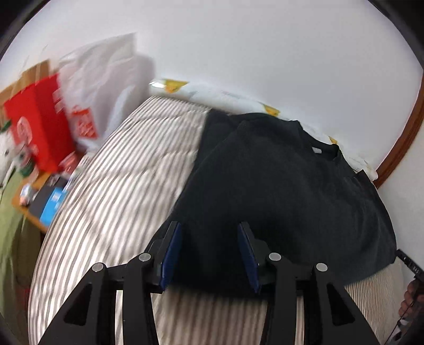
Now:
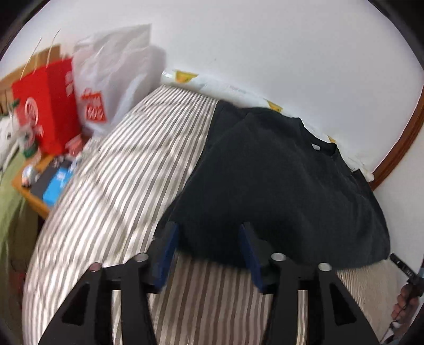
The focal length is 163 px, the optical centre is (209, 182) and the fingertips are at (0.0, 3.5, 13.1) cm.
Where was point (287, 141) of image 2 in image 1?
[284, 147]
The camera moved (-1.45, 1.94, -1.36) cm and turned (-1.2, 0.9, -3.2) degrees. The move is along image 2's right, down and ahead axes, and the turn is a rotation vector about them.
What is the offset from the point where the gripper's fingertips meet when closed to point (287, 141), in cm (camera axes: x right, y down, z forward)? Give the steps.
Same point in image 1: (284, 147)
Lens distortion: too large to triangulate
Estimated depth ~ 28.9 cm
Right of the camera ~ 15.4 cm
Down from the camera ~ -8.0 cm
Offset = (right, down, depth) - fingertips = (15.4, -8.0, 28.9) - (0.0, 3.5, 13.1) = (15.4, -11.5, 15.8) cm
Is that point where the fingertips would close? no
